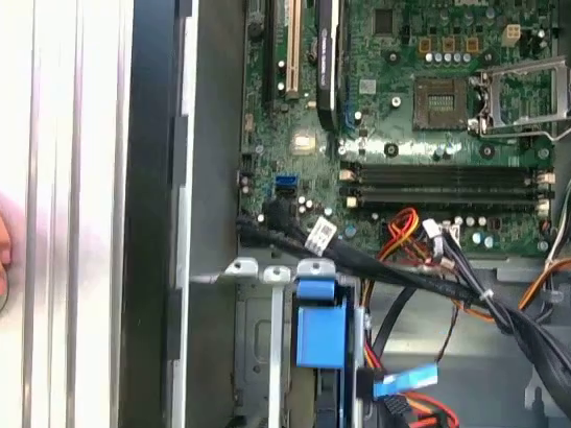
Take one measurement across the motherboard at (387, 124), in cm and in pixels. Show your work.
Actual size ~ 22.1 cm
Endpoints: (244, 120), (525, 128)
Size in pixels = sqrt((525 - 244)**2 + (128 - 120)**2) = 281 px
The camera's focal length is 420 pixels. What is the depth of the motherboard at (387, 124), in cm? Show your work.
Distance from the camera = focal length * actual size / size in pixels = 420 * 22.1 / 281 = 33.0 cm
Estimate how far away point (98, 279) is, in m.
0.36
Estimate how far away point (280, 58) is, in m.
0.33
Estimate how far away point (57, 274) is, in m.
0.37
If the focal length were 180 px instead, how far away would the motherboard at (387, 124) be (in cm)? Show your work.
Distance from the camera = focal length * actual size / size in pixels = 180 * 22.1 / 281 = 14.2 cm
